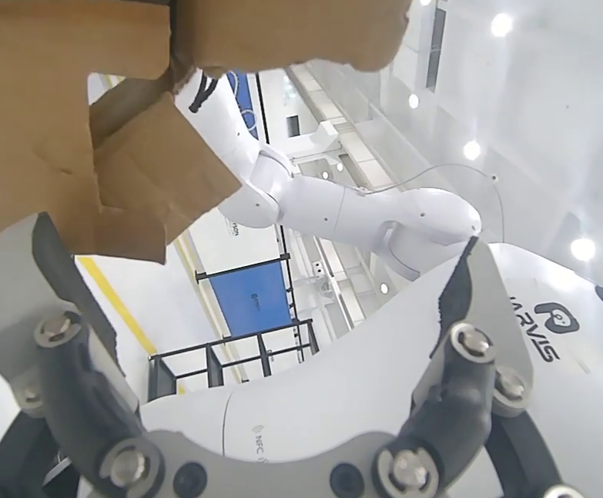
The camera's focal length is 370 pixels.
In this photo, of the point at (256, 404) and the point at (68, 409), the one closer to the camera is the point at (68, 409).
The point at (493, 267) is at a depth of 11.0 cm.
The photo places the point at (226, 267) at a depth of 392.0 cm.
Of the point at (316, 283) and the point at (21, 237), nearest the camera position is the point at (21, 237).
